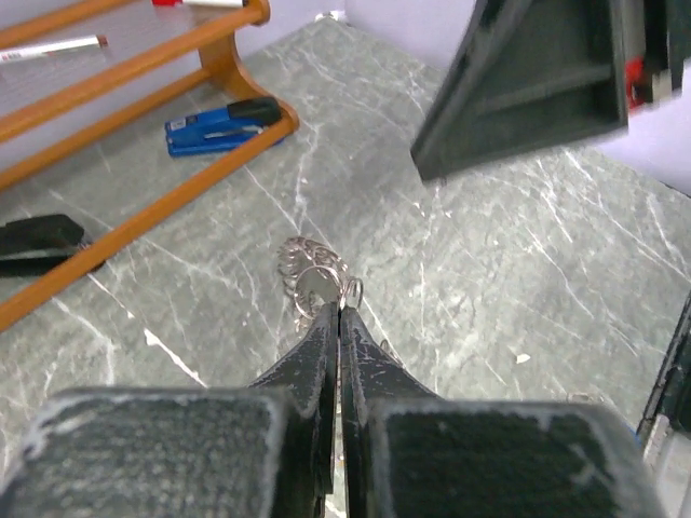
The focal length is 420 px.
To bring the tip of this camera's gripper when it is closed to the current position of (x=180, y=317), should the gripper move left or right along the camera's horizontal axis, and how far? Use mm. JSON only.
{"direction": "left", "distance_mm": 170}

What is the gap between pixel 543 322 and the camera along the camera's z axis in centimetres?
45.8

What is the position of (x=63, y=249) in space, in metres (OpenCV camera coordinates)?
(-0.293, -0.013, 0.436)

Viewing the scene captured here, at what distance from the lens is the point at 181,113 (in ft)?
1.944

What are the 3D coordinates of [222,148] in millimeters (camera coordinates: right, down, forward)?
(-159, -149, 553)

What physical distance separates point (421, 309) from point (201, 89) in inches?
17.99

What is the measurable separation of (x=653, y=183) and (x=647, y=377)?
12.16 inches

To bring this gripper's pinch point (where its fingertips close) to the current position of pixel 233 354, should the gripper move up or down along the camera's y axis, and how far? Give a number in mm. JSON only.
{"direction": "down", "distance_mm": 73}

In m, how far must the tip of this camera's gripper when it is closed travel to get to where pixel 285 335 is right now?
0.294

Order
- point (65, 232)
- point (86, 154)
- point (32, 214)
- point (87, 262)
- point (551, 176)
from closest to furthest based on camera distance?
point (65, 232) → point (87, 262) → point (32, 214) → point (86, 154) → point (551, 176)

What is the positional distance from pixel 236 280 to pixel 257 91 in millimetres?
276

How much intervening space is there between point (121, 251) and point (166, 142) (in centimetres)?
16.1

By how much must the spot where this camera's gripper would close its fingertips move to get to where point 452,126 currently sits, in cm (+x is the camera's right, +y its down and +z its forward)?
(4.4, -7.5, 2.5)

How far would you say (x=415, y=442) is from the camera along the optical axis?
0.106ft

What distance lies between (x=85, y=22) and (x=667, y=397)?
0.717 meters

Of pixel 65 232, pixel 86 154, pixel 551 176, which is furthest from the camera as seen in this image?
pixel 551 176

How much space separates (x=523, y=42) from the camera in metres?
0.158

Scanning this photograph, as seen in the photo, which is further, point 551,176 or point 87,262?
point 551,176

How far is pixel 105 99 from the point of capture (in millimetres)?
561

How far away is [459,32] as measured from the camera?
27.23 inches

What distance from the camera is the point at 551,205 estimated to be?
555mm

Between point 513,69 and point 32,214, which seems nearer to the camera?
point 513,69

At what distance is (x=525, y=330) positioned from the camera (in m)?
0.451

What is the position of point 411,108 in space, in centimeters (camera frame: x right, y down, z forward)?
(10.3, -23.5, 64.6)

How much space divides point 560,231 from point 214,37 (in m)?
0.466

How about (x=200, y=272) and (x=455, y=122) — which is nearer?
(x=455, y=122)

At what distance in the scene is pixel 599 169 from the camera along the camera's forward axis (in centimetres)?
60.0
